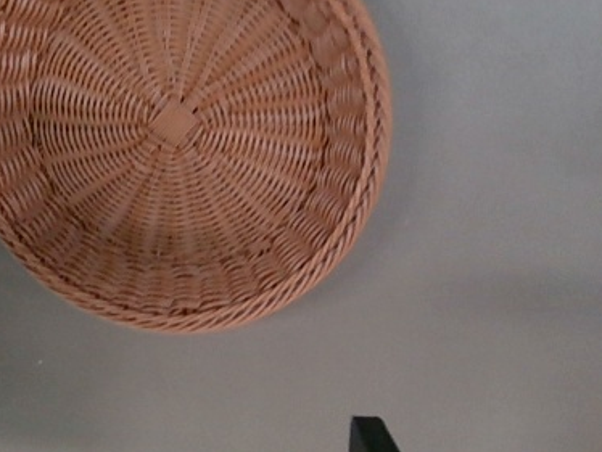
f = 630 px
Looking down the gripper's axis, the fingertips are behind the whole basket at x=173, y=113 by 12 inches.
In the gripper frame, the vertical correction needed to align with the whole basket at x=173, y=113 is 3 inches up.
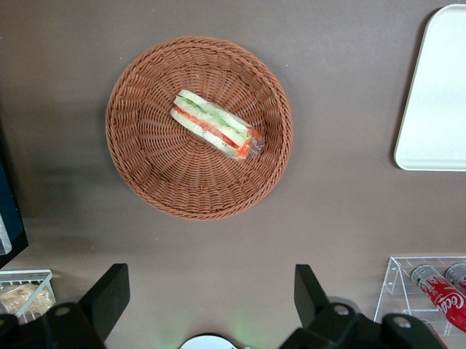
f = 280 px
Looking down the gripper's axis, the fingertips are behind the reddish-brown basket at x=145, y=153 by 14 inches.
